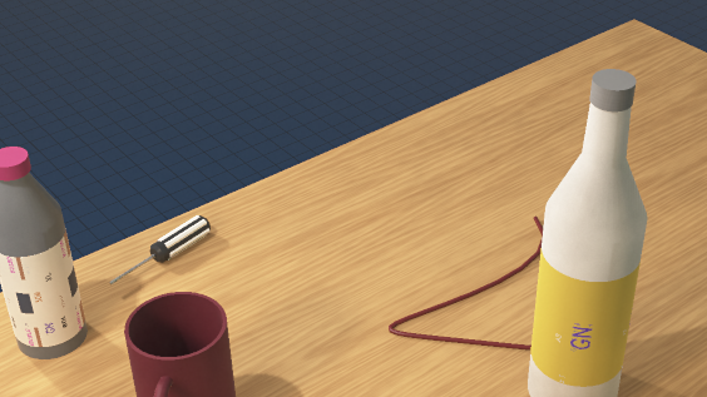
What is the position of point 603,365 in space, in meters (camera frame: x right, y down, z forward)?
(0.199, 0.132, 0.889)

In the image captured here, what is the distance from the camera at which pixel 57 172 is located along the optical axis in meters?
2.724

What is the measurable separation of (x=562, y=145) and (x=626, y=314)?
0.417 m

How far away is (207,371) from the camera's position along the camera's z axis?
2.790 ft

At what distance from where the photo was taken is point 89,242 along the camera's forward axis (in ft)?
8.194

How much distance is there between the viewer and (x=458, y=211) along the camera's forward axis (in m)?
1.163

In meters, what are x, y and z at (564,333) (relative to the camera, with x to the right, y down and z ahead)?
(0.165, 0.106, 0.873)

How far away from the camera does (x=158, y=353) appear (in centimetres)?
91.7

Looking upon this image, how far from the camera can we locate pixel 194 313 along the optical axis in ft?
2.959

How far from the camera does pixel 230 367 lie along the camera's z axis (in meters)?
0.881

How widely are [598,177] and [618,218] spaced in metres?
0.035

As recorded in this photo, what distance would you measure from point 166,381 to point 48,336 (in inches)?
7.66

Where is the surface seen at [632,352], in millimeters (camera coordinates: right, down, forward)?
(246, 136, 987)

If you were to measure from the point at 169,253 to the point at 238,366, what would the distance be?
165mm

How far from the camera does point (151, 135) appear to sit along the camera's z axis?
9.343 ft

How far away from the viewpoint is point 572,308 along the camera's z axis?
0.856 m
